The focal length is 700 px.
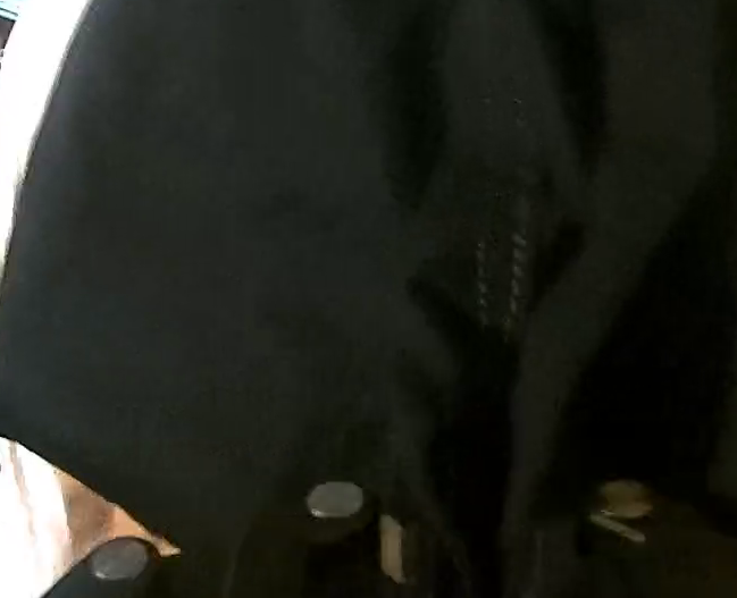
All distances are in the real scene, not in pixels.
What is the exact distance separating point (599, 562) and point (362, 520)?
3.1cm

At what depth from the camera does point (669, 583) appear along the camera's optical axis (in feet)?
0.23

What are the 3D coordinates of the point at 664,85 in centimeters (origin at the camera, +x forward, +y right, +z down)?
(10.8, 5.0, -3.6)

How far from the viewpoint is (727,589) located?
68 mm

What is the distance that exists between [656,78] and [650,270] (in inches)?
1.32

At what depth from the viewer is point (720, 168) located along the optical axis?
0.10 meters

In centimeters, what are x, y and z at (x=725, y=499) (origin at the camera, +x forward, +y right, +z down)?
(9.9, 5.5, 3.4)

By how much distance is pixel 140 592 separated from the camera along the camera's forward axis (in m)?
0.08

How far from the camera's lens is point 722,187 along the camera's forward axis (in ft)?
0.34

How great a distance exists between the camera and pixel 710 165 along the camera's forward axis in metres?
0.10

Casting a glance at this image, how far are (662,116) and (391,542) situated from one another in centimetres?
8.0

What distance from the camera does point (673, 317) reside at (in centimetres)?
10.7

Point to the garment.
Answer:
(434, 102)

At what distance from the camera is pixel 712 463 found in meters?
0.10
